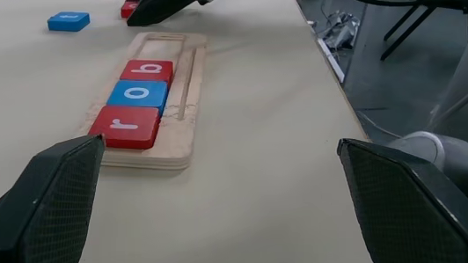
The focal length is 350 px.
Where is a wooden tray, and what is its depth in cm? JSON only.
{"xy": [185, 49], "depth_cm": 25.2}
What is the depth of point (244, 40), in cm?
28.6
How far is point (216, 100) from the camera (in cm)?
20.7
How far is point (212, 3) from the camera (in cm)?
37.5
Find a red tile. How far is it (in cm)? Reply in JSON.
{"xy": [126, 127], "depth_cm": 16.3}
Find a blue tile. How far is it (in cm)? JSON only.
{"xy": [128, 93], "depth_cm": 18.9}
